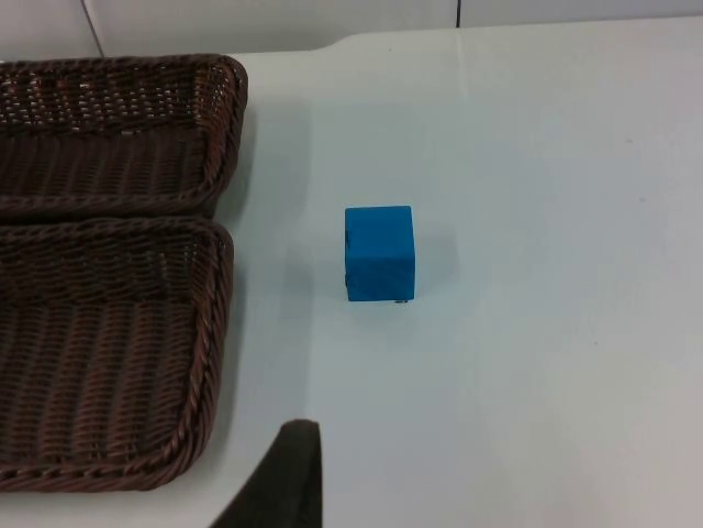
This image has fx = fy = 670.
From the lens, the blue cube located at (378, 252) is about 45.3 centimetres away.
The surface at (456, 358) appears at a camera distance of 45.0 centimetres.
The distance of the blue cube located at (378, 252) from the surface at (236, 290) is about 11.8 centimetres.
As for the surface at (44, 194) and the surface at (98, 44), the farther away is the surface at (98, 44).
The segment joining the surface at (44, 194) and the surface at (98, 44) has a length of 26.6 centimetres.
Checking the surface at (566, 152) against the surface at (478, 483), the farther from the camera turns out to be the surface at (566, 152).
